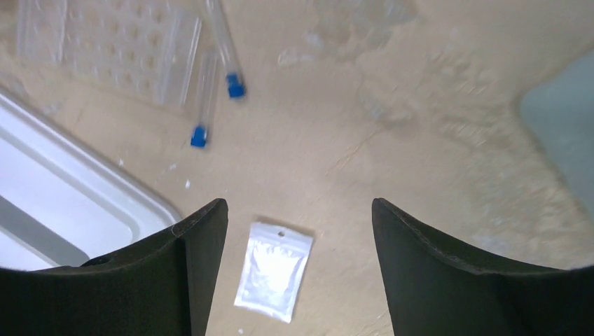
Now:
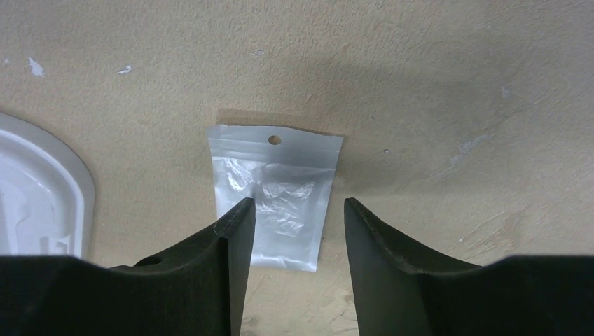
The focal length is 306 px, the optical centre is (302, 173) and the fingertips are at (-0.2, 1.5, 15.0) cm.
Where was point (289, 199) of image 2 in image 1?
[282, 269]
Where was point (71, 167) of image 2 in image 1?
[176, 220]
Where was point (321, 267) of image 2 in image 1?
[294, 322]
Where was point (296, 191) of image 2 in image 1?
[287, 264]
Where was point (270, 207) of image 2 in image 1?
[271, 272]
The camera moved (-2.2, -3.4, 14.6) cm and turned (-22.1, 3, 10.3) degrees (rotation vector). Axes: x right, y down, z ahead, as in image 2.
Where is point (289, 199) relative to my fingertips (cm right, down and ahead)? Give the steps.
In image 1: (282, 269)
Lens distortion: small
Without the rotation = (282, 269) rotated by (22.1, -3, -10.3) degrees = (273, 152)
Parallax in y = 152 − 199 = -47 px
Pixels from centre = 152 − 173 = -21 px
Depth = (focal length × move down − pixels from centre × move ahead) ÷ parallax = (306 × (-3.4) − (-21) × 14.6) ÷ (-47) = (-1040.4 − (-306.6)) ÷ (-47) = -733.8 ÷ (-47) = 15.6 cm
Right of the camera = (x − centre x) × depth ÷ focal length = (289 − 302) × 15.6 ÷ 306 = -0.7 cm
Down from the camera = (y − centre y) × depth ÷ focal length = (199 − 173) × 15.6 ÷ 306 = 1.3 cm
From the fingertips = (right, down, depth) − fingertips = (-0.7, 1.3, 15.6) − (-0.2, 1.5, 15.0) = (-0.5, -0.2, 0.6) cm
Is that point where the fingertips would close? maybe
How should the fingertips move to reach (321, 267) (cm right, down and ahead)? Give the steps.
In image 1: (294, 322)
Lens distortion: small
Without the rotation = (294, 322) rotated by (22.1, -3, -10.3) degrees = (294, 195)
Parallax in y = 195 − 267 = -72 px
Pixels from centre = 195 − 173 = 22 px
Depth = (focal length × move down − pixels from centre × move ahead) ÷ parallax = (306 × (-3.4) − 22 × 14.6) ÷ (-72) = (-1040.4 − 321.2) ÷ (-72) = -1361.6 ÷ (-72) = 18.9 cm
Right of the camera = (x − centre x) × depth ÷ focal length = (321 − 302) × 18.9 ÷ 306 = 1.2 cm
Down from the camera = (y − centre y) × depth ÷ focal length = (267 − 173) × 18.9 ÷ 306 = 5.8 cm
From the fingertips = (right, down, depth) − fingertips = (1.2, 5.8, 18.9) − (-0.2, 1.5, 15.0) = (1.4, 4.3, 3.9) cm
Is that point where the fingertips would close? no
